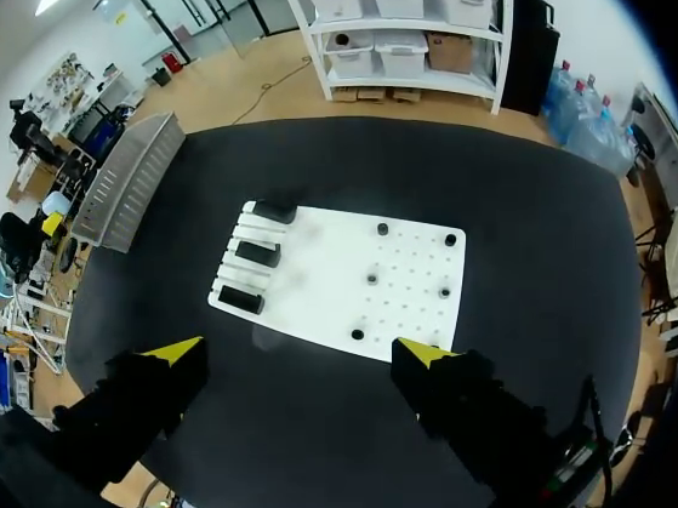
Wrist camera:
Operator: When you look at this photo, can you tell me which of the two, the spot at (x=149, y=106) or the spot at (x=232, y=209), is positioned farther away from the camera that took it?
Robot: the spot at (x=149, y=106)
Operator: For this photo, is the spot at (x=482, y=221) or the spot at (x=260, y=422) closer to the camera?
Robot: the spot at (x=260, y=422)
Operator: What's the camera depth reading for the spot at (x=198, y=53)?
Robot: 253.8 cm
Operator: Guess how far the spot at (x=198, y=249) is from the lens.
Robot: 34.5 cm
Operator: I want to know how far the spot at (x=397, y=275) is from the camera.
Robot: 27.3 cm
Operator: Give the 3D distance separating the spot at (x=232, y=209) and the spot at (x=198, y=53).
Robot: 413.5 cm
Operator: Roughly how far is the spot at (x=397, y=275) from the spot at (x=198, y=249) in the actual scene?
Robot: 28.4 cm
